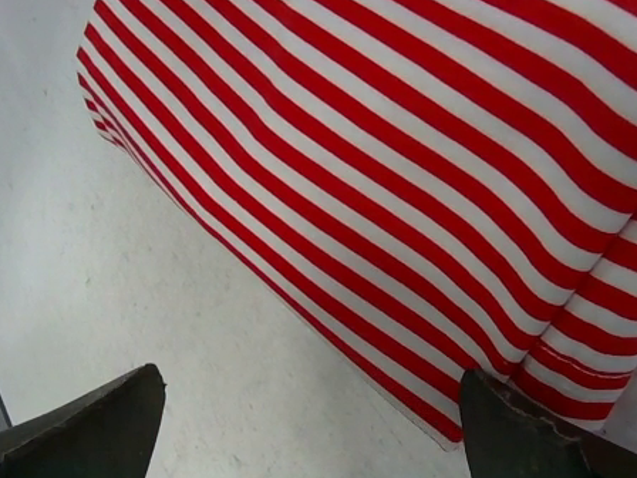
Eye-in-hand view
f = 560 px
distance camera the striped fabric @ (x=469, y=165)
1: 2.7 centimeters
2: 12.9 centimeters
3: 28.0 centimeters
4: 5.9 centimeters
2
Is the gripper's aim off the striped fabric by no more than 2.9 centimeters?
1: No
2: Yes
1
